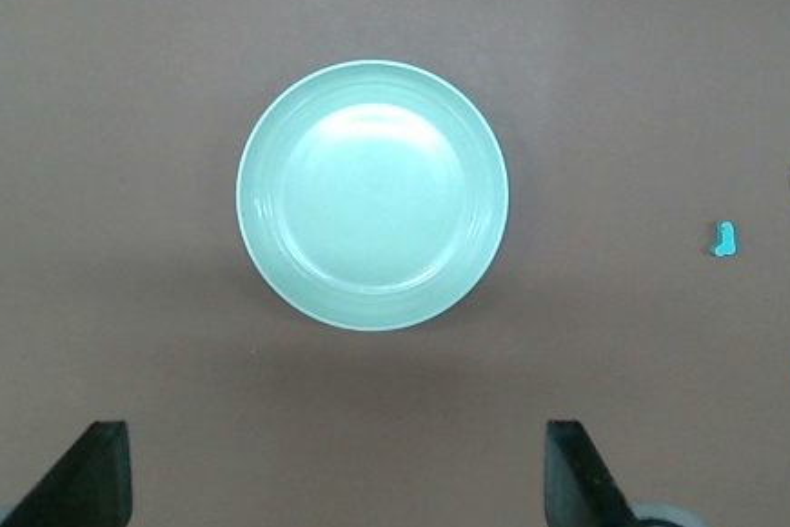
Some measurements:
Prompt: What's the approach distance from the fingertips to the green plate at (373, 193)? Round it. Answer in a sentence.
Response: The along-axis distance from the fingertips to the green plate at (373, 193) works out to 37 centimetres.

